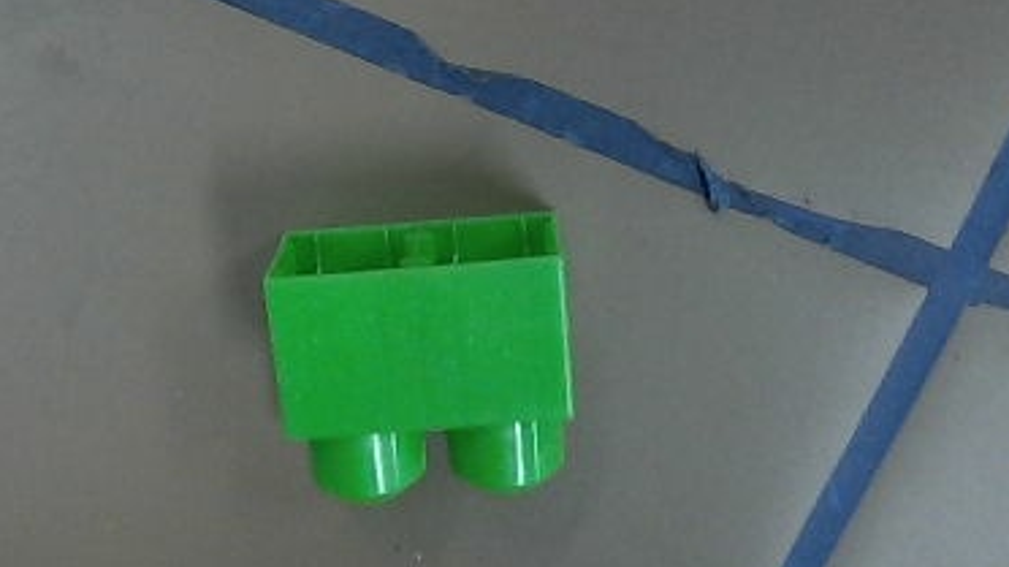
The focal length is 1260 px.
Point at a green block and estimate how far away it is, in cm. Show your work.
Location: (410, 329)
Edges: (278, 370), (568, 348)
Size in the image = √((568 - 278)² + (370 - 348)²) = 291 px
Real size ≈ 6.1 cm
Distance = focal length × real size / size in the image = 1260 × 6.1 / 291 = 26.4 cm
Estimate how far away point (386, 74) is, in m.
0.282
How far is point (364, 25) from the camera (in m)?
0.278
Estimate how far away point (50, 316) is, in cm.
29.8
